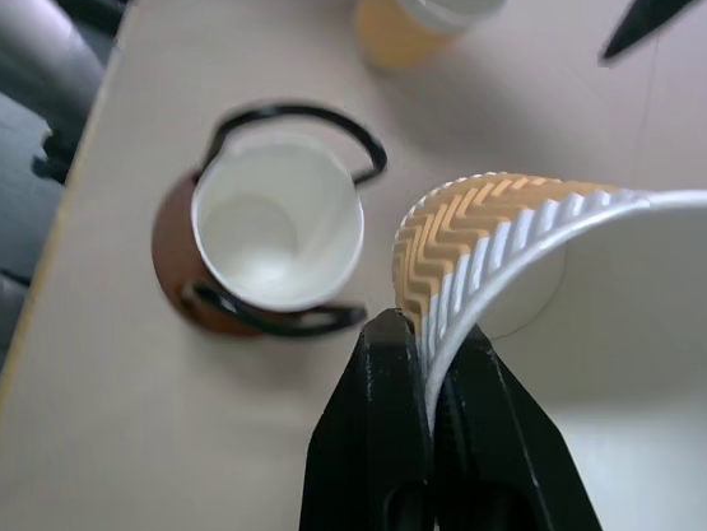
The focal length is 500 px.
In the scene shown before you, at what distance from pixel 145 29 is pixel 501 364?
0.989 ft

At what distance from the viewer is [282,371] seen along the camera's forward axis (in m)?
0.300

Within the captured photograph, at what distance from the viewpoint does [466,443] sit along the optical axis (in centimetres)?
6.0

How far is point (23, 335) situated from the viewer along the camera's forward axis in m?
0.256

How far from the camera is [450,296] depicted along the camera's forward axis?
0.238ft

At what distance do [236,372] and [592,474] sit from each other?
0.221m

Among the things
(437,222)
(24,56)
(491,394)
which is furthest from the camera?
(24,56)

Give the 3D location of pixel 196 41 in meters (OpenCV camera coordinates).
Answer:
(-0.093, -0.133, 0.299)

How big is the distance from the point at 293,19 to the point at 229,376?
227 millimetres

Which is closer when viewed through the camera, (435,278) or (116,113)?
(435,278)

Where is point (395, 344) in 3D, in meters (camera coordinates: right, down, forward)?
(0.006, 0.011, 0.070)

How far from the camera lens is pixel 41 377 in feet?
0.842

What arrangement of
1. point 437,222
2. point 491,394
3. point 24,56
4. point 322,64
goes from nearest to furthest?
1. point 491,394
2. point 437,222
3. point 322,64
4. point 24,56

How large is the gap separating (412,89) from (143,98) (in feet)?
0.575

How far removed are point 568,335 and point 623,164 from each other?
1.217 feet

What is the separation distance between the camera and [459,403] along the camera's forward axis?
0.063m

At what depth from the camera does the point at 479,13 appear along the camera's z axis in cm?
28.6

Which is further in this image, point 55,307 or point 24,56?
point 24,56

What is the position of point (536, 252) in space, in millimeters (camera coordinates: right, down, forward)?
(24, -2, 66)

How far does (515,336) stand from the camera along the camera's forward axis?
13.5 centimetres

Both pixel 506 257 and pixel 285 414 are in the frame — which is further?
pixel 285 414

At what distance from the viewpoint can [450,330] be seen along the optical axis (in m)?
0.069

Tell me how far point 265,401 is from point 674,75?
1.528 ft
